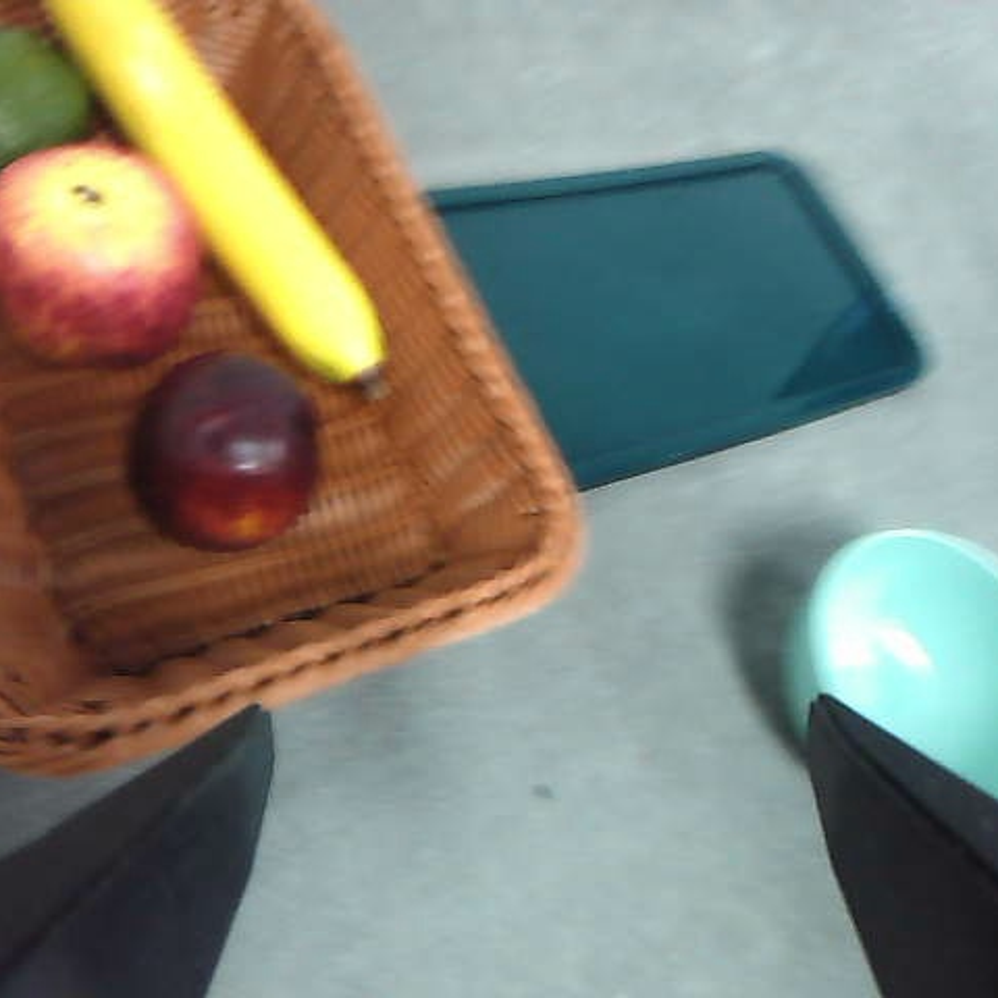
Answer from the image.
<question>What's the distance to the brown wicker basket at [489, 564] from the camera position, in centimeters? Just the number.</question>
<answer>32.9</answer>
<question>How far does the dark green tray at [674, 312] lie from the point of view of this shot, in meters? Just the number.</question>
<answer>0.472</answer>
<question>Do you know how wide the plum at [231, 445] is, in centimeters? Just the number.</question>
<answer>6.0</answer>
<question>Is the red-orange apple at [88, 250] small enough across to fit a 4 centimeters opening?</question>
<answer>No.</answer>
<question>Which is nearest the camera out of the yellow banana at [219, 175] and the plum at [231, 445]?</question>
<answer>plum</answer>
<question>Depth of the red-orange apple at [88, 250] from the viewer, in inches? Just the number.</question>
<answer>11.7</answer>
